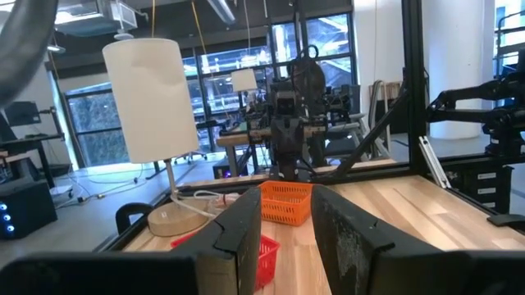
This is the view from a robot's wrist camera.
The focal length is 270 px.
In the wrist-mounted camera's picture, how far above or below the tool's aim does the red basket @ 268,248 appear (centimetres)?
down by 22.0
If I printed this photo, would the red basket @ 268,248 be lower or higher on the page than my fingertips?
lower
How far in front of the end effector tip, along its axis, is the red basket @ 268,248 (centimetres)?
22.7
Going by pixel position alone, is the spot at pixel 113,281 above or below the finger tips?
below
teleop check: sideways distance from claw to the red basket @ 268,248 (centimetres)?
left by 0.5
